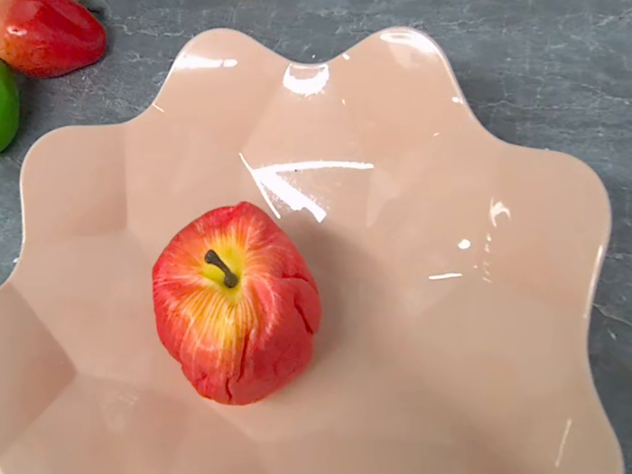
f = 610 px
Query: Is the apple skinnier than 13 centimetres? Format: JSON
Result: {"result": true}
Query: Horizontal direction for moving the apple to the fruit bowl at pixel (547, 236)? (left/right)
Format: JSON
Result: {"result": "right"}
